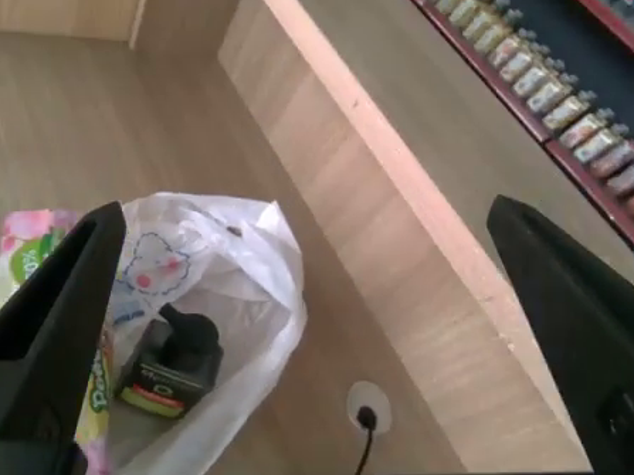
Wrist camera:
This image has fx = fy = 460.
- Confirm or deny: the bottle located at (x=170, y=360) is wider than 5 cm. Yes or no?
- Yes.
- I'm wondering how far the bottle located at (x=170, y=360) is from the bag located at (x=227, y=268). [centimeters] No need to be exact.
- 17 cm.
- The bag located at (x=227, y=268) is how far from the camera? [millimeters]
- 477 mm.
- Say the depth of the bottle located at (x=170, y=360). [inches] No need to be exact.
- 13 in.
